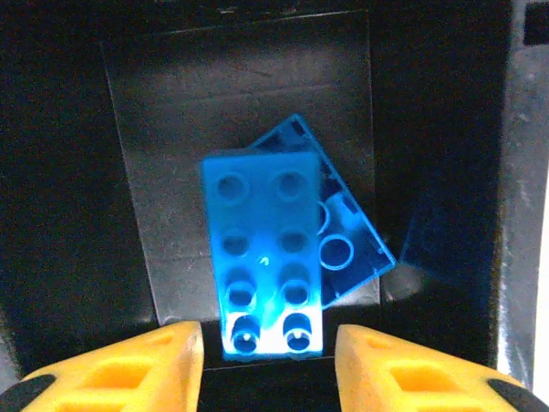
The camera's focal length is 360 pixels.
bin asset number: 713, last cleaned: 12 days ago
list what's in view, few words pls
blue toy bricks, black bin, yellow gripper fingers
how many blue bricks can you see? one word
Two
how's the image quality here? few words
dark and grainy, slightly soft focus
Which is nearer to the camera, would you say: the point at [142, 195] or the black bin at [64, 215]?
the black bin at [64, 215]
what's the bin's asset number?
The bin's asset number is 713.
